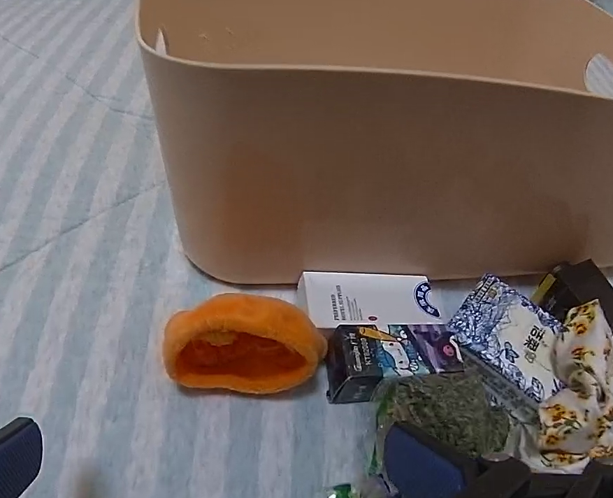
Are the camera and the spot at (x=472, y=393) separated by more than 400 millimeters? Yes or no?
no
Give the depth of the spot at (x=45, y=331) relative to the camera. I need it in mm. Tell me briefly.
Somewhere near 202 millimeters.
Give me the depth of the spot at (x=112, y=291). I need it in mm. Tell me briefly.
Around 222 millimeters.
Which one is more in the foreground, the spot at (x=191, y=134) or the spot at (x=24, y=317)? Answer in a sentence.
The spot at (x=191, y=134) is closer to the camera.
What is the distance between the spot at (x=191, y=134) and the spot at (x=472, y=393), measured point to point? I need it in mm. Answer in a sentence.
The distance is about 134 millimeters.
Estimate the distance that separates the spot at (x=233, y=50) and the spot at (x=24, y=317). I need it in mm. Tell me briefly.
Around 218 millimeters.
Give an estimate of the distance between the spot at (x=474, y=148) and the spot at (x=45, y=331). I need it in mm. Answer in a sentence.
The distance is about 188 millimeters.
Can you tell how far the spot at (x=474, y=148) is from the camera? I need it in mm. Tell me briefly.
181 millimeters from the camera.
